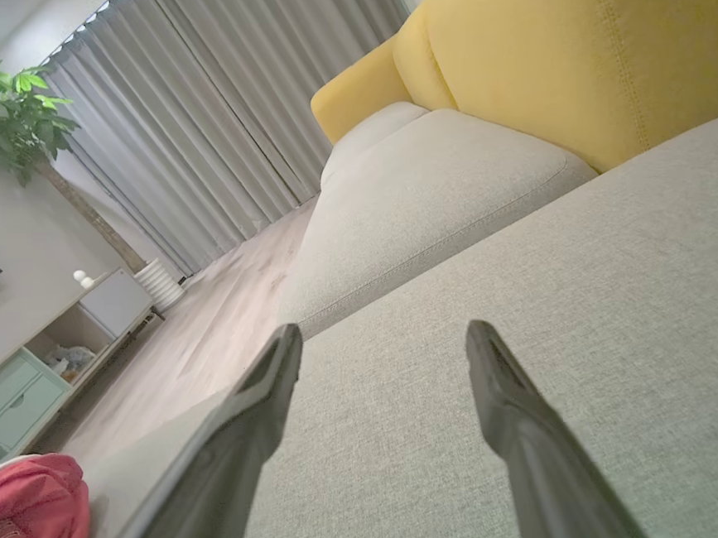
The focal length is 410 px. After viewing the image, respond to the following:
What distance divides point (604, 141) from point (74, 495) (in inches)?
29.46

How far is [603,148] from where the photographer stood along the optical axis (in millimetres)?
565

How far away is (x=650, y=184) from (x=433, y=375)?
0.250 metres

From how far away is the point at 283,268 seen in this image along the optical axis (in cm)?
232.3

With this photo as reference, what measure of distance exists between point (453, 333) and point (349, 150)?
69.51 inches

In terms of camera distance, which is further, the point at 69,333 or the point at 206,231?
the point at 206,231

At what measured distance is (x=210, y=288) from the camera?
3045mm

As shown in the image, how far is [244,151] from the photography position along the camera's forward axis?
11.973ft

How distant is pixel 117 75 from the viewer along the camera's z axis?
344.5 cm

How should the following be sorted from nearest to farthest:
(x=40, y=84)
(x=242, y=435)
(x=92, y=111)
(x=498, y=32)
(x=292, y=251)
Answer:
(x=242, y=435), (x=498, y=32), (x=292, y=251), (x=40, y=84), (x=92, y=111)

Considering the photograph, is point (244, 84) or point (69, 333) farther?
point (244, 84)

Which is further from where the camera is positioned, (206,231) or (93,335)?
(206,231)

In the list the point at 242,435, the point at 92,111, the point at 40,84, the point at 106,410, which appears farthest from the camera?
the point at 92,111

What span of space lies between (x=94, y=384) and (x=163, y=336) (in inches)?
22.10

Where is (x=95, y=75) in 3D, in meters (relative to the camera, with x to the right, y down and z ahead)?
(-2.107, -1.545, 3.444)

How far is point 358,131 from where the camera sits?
93.74 inches

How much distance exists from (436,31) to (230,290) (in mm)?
1920

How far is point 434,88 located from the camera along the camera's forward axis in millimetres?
1640

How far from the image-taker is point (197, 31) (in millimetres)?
3321

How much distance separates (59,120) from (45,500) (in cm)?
336.8

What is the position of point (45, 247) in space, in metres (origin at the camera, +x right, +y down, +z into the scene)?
(-2.154, -0.142, 2.883)

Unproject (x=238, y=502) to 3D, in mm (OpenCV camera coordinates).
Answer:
(-22, 42, 71)

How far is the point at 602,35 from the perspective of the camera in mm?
474
